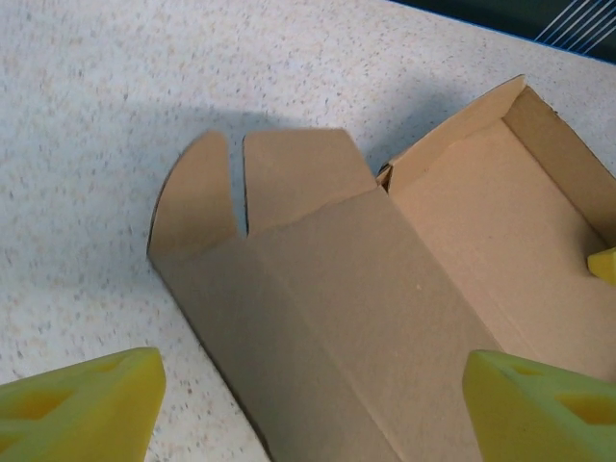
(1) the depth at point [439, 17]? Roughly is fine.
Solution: 49 cm
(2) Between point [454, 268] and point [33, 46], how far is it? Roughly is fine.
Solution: 38 cm
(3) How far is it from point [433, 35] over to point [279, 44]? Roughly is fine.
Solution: 22 cm
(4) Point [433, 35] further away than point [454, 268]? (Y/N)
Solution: Y
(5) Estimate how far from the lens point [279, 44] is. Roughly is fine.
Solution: 37 cm
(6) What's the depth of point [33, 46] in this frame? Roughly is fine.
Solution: 28 cm
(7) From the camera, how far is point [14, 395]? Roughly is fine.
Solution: 7 cm
